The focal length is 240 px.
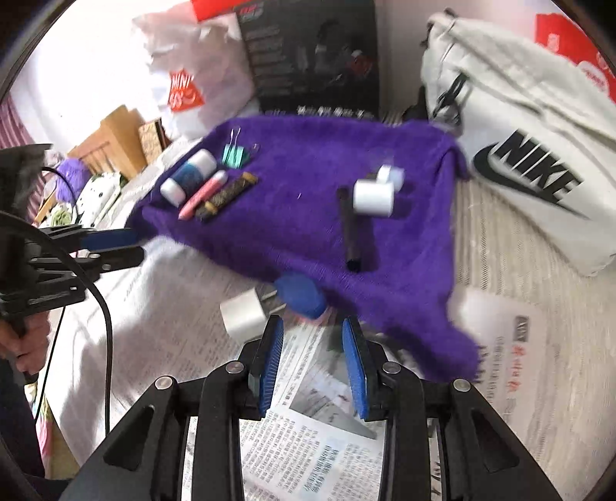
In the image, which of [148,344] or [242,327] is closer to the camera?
[242,327]

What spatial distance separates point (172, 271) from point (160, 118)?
708 millimetres

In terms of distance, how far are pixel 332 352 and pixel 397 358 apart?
1.70 inches

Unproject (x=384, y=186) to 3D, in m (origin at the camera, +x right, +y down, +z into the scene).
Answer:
(0.058, -0.062, 0.180)

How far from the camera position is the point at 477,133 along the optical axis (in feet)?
0.55

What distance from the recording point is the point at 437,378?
0.12 metres

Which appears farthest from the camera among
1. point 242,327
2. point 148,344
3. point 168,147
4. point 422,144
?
point 168,147

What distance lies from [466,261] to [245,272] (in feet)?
0.60

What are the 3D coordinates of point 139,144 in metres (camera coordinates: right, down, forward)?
(-0.656, -0.444, 0.634)

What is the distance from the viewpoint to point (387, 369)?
0.08m

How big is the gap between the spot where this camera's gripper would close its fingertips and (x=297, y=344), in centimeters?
3.5

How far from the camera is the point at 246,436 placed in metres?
0.12

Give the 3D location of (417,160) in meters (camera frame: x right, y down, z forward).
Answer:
(0.113, -0.110, 0.222)

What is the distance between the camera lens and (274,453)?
0.11 metres

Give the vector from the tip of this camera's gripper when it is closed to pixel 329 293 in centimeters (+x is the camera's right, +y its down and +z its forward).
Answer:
(0.9, -1.7, 1.6)

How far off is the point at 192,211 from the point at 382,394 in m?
0.25

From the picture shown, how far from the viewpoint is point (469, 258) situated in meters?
0.17

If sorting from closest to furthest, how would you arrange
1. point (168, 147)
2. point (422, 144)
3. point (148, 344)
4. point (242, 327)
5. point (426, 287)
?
point (426, 287) < point (242, 327) < point (148, 344) < point (422, 144) < point (168, 147)

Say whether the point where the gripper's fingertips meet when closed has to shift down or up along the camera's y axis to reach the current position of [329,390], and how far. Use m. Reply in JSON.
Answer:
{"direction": "down", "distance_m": 0.045}

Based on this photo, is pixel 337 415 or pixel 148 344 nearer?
pixel 337 415

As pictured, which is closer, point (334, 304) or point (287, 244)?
point (334, 304)

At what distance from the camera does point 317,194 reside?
22.6cm

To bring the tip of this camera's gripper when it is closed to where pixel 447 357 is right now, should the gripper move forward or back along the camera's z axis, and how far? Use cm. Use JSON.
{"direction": "back", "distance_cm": 2.0}

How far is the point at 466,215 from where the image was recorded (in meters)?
0.19

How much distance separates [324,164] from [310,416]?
24.3 centimetres

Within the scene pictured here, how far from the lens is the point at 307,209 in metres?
0.22

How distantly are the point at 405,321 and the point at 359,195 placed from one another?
10.7cm
